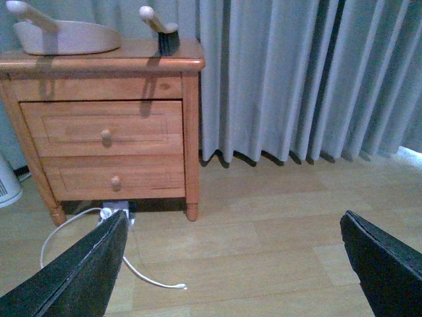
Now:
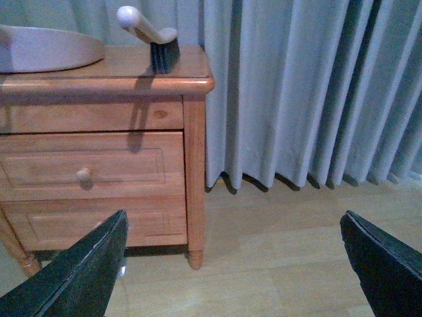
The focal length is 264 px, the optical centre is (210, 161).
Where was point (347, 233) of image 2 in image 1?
on the gripper
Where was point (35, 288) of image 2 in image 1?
on the gripper
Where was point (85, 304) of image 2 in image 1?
on the gripper
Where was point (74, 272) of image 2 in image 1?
on the gripper
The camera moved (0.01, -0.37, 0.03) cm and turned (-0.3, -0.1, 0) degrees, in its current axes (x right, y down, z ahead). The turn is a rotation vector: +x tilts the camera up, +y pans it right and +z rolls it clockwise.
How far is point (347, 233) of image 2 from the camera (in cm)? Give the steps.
Same point in image 1: it moves with the camera, so can't triangulate
Depth by eye ≈ 9.7 cm
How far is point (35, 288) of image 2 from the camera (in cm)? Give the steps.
Same point in image 1: it moves with the camera, so can't triangulate
Depth by eye ≈ 6.3 cm
